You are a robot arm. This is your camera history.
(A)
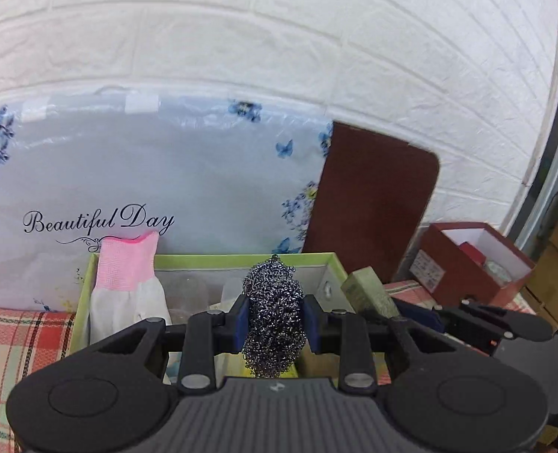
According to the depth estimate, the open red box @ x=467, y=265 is 37 centimetres from the camera.
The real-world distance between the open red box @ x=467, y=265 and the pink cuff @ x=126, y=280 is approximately 47 centimetres.
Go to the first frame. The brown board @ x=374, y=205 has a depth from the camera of 35 centimetres.
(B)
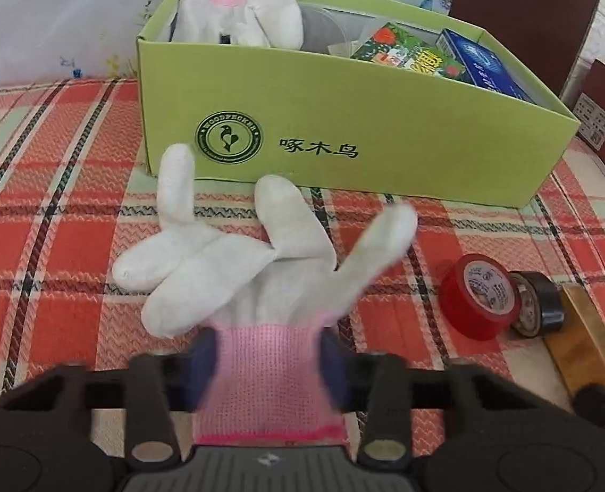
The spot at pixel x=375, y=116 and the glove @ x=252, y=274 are 11 centimetres apart.
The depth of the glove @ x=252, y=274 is 17 centimetres.
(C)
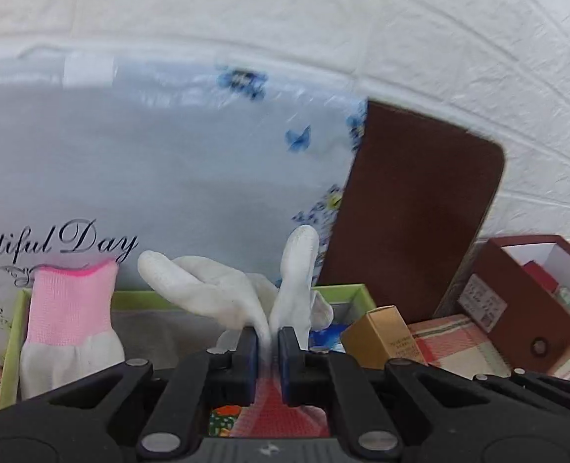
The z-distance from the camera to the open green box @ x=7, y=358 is 17 centimetres.
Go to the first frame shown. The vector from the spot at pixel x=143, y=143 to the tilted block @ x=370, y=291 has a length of 22 centimetres.
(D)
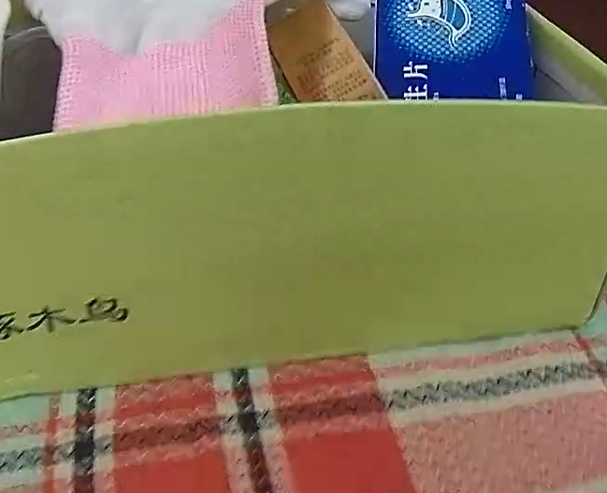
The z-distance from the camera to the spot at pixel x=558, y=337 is 23 centimetres.
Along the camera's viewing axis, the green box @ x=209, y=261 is 19 centimetres out.
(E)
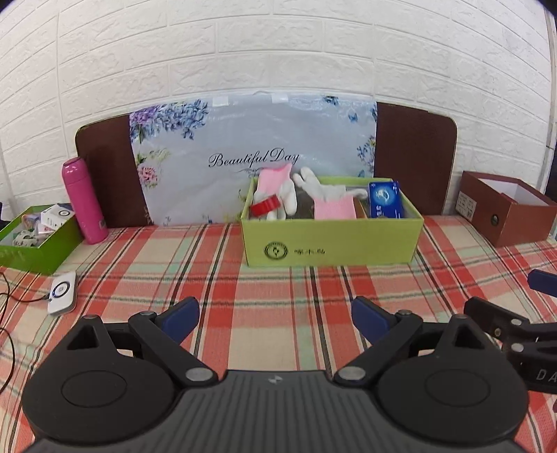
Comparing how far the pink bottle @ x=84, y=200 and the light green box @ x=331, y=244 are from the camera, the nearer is the light green box.
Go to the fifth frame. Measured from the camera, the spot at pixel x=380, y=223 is 36 centimetres away.
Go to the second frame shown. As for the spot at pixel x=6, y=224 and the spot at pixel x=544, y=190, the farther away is the spot at pixel x=544, y=190.
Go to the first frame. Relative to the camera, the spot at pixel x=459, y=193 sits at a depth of 46 centimetres.
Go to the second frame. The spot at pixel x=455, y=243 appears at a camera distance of 24 centimetres.
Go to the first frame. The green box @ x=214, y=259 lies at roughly 29 centimetres from the camera.
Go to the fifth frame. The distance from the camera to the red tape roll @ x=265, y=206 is 39 centimetres.
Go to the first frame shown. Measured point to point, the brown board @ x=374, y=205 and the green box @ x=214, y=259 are 22 centimetres apart.
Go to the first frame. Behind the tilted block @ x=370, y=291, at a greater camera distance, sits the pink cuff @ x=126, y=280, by 3 centimetres.
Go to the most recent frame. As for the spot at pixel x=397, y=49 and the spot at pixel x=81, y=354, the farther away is the spot at pixel x=397, y=49.
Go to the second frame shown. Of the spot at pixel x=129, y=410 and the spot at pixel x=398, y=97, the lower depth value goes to the spot at pixel x=129, y=410.
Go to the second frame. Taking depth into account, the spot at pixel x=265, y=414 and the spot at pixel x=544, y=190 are 31 centimetres apart.
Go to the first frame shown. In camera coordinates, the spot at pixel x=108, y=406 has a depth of 4 centimetres.
